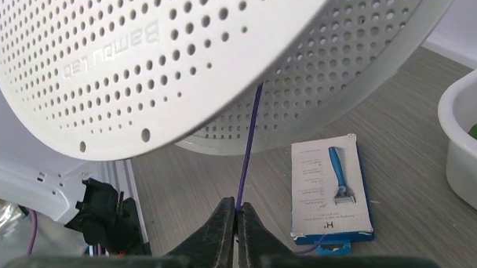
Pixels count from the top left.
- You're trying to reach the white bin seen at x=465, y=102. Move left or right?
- Right.
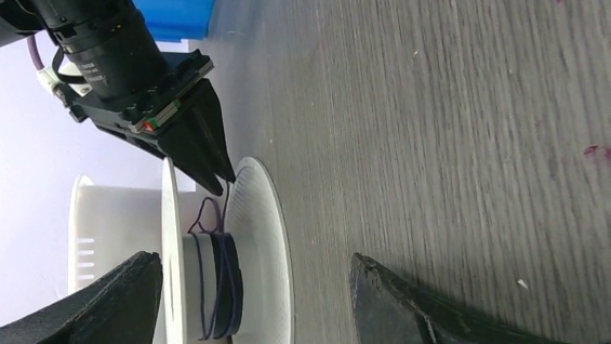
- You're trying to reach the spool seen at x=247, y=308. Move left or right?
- Left.
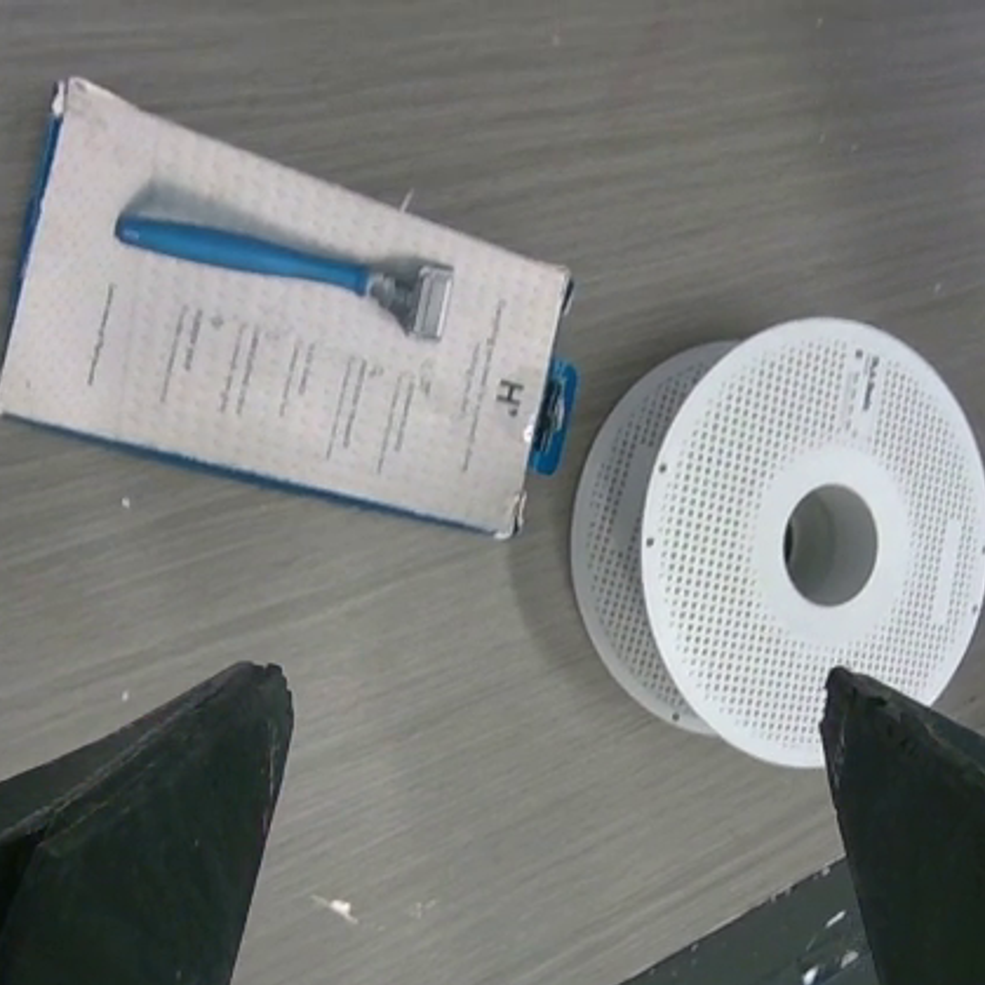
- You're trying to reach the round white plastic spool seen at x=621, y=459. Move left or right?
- Right.
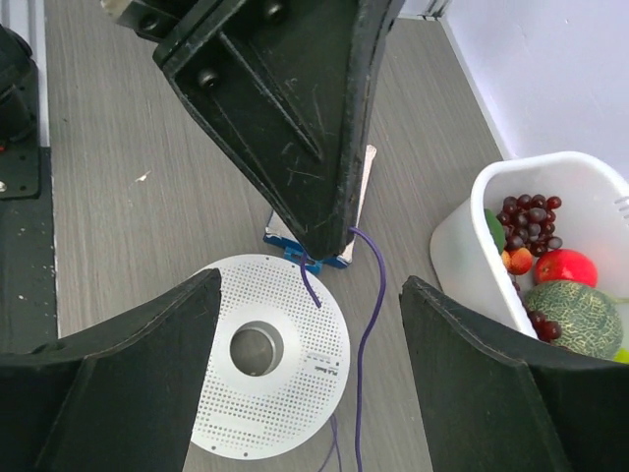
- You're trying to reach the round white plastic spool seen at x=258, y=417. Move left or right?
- Left.
